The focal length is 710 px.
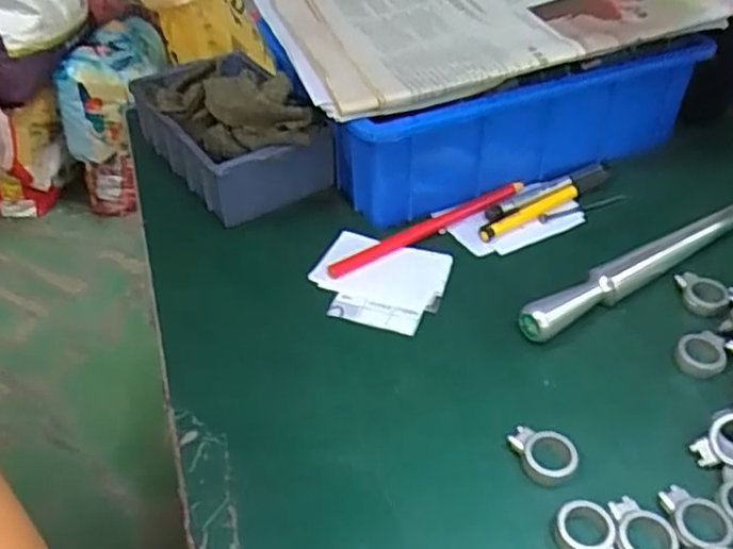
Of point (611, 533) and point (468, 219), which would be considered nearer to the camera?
point (611, 533)

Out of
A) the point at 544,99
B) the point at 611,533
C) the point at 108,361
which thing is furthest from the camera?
the point at 108,361

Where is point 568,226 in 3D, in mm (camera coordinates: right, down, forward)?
(141, -34, 487)

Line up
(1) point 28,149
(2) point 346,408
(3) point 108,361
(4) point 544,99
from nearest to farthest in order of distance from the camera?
(2) point 346,408 → (4) point 544,99 → (3) point 108,361 → (1) point 28,149

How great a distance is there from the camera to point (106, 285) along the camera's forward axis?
1701 mm

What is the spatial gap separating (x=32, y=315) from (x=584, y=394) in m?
1.46

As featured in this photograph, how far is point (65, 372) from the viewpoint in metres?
1.48

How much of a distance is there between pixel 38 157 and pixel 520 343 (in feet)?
5.67

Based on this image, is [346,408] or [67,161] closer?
[346,408]

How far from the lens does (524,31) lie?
47.5 centimetres

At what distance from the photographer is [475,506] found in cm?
33.5

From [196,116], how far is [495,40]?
21.1 cm

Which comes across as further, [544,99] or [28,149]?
[28,149]

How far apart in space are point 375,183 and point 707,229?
0.23 metres

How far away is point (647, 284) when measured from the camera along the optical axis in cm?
43.6

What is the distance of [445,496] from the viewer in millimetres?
338

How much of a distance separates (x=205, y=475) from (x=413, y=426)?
0.348ft

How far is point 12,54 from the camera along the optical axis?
71.29 inches

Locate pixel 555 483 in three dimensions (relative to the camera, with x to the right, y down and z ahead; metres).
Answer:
(0.091, 0.100, 0.336)

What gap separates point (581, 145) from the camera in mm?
532

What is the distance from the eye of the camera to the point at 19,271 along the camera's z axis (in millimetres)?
1714

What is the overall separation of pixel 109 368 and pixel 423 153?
1.20m

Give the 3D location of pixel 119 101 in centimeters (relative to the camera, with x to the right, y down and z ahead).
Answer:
(-63.9, -44.9, 186.5)
